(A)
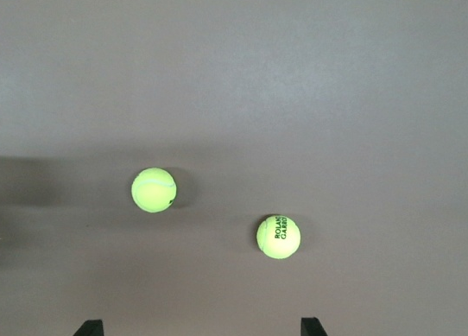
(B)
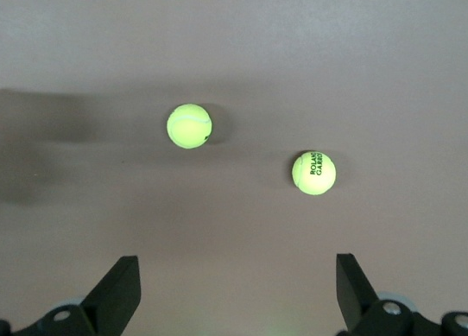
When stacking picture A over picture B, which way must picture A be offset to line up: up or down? up
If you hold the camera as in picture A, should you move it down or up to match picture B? down
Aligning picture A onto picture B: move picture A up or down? up
